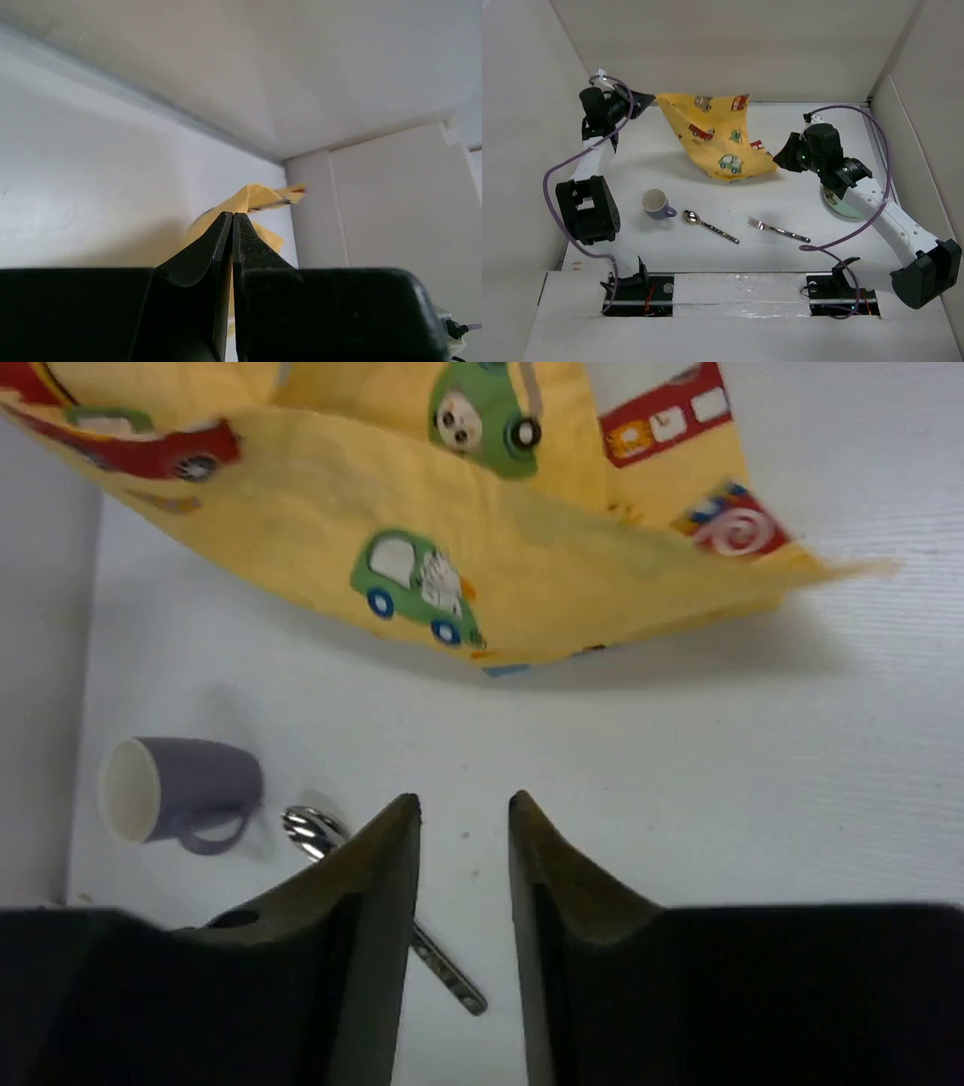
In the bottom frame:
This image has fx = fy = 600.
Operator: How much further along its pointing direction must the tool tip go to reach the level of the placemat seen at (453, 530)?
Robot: 15.8 centimeters
